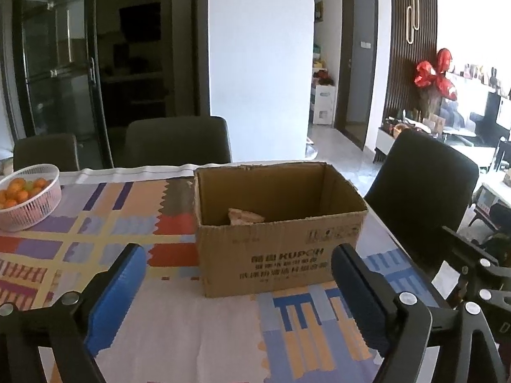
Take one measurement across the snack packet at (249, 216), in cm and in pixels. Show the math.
Physical size ≈ 6.0 cm
Opposite edges: (228, 216), (262, 216)
Size in pixels = 262 − 228 = 34 px
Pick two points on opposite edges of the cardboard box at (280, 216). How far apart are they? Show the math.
Physical size ≈ 20.4 cm
Opposite edges: (274, 162), (288, 288)
Size in pixels = √((288 − 274)² + (288 − 162)²) = 127 px
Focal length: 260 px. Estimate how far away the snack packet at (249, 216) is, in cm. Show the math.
Distance from the camera = focal length × physical size ÷ size in pixels = 260 × 6.0 ÷ 34 = 45.9 cm
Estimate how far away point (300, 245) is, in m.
0.317
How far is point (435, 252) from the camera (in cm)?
59.9
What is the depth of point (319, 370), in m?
0.246
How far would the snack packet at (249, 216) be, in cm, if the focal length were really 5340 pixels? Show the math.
Distance from the camera = focal length × physical size ÷ size in pixels = 5340 × 6.0 ÷ 34 = 942.4 cm
